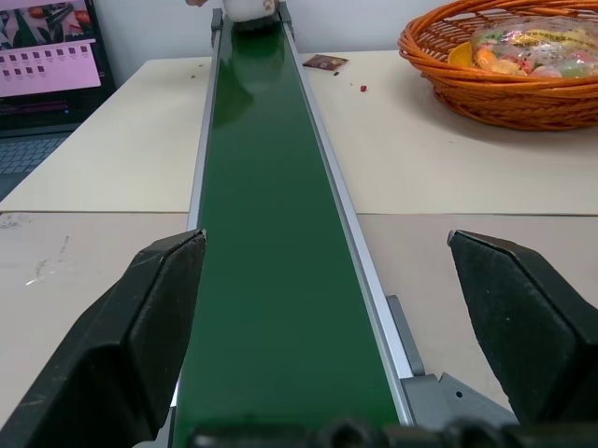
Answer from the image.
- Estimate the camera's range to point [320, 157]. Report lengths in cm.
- 24.3 centimetres from the camera.
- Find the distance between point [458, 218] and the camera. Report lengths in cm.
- It's roughly 28.2 centimetres from the lens.
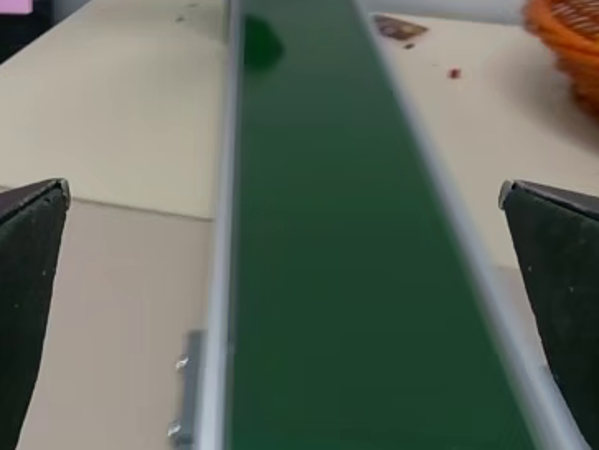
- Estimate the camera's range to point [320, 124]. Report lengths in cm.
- 29.2 centimetres from the camera.
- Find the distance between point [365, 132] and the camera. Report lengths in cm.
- It's roughly 28.9 centimetres from the lens.
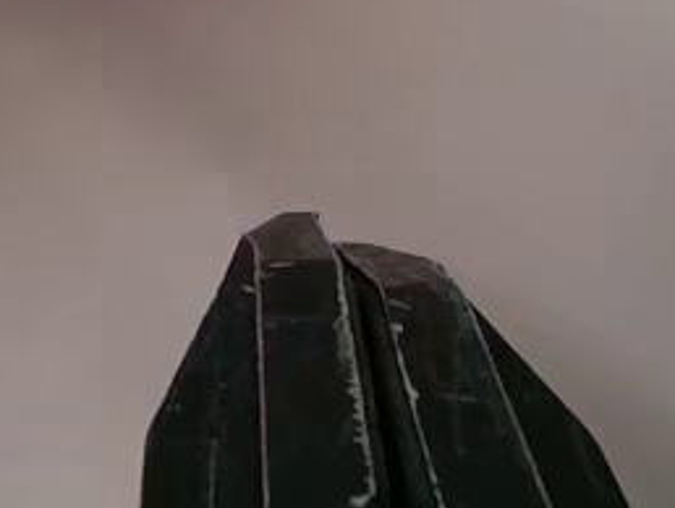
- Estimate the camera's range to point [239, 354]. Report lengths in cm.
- 7.2 centimetres from the camera.
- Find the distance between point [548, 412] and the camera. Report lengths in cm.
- It's roughly 7.0 centimetres from the lens.
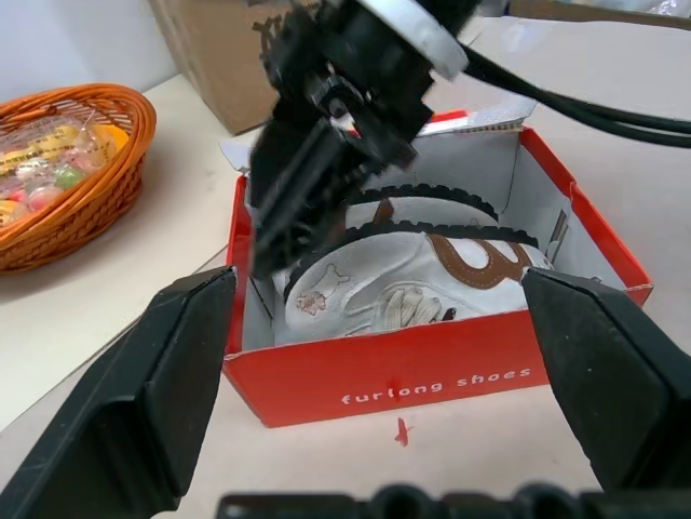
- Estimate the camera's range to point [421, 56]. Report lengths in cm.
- 14.6 centimetres from the camera.
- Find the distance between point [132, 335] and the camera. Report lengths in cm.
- It's roughly 6.9 centimetres from the lens.
